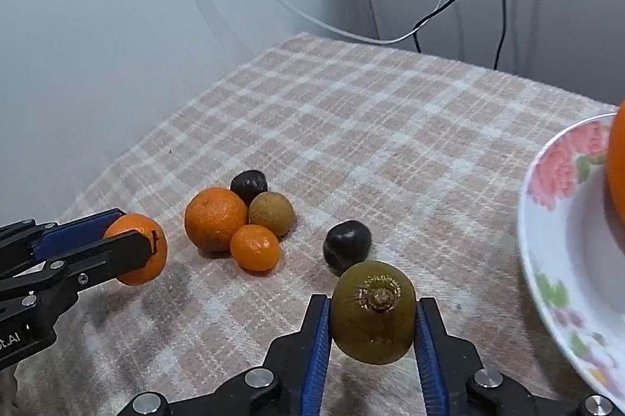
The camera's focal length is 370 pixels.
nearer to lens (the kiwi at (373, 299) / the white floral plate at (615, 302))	The kiwi
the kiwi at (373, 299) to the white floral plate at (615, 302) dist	11.3 centimeters
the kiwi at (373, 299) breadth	2.6 centimeters
